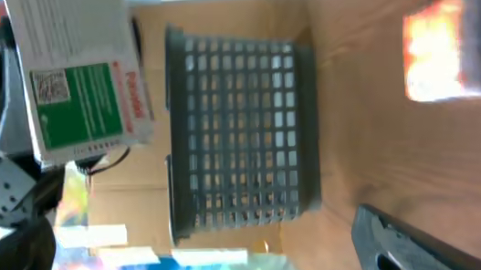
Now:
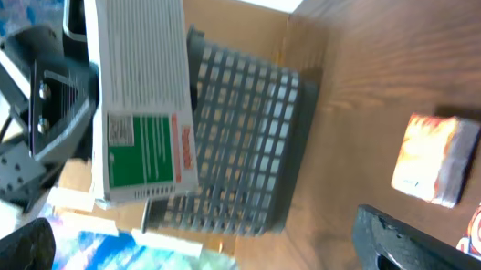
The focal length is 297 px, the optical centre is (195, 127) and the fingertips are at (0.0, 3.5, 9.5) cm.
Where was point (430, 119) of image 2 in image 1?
[426, 9]
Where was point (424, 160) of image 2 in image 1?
[438, 55]
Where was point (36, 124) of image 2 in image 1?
out of view
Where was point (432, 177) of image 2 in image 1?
[453, 71]
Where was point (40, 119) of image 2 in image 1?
out of view
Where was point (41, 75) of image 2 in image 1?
out of view
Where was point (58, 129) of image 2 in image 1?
[1, 105]
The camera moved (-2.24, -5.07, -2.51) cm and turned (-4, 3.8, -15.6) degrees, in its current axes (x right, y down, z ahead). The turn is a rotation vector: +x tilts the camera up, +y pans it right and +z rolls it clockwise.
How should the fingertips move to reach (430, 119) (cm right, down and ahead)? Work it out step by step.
Match in image 1: (426, 9)
Lens distortion: small
Without the rotation = (426, 9) rotated by (4, -3.8, 15.6) degrees = (425, 54)
Parallax in y = 54 - 119 = -65 px
Pixels from centre = 54 - 127 = -73 px
Depth = (focal length * move down - pixels from centre * move ahead) / parallax = (297 * (-5.07) - (-73) * (-2.51)) / (-65) = (-1505.79 - 183.23) / (-65) = -1689.02 / (-65) = 26.0 cm
Right of the camera: about 20.8 cm
Down from the camera: about -0.7 cm
Offset = (right, down, depth) - fingertips = (20.8, -0.7, 26.0) - (0.0, 3.5, 9.5) = (20.8, -4.2, 16.5) cm
Is that point where the fingertips would close? no
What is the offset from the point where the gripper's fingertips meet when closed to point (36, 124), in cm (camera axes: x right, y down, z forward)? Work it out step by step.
Match in image 1: out of view, so can't triangulate
Depth by eye: about 17.8 cm
Right of the camera = (x - centre x) * depth / focal length = (36 - 195) * 17.8 / 297 = -9.5 cm
Down from the camera = (y - centre y) * depth / focal length = (124 - 127) * 17.8 / 297 = -0.2 cm
Offset = (right, down, depth) - fingertips = (-9.5, -0.2, 17.8) - (0.0, 3.5, 9.5) = (-9.5, -3.7, 8.3) cm
Is that point where the fingertips would close? no
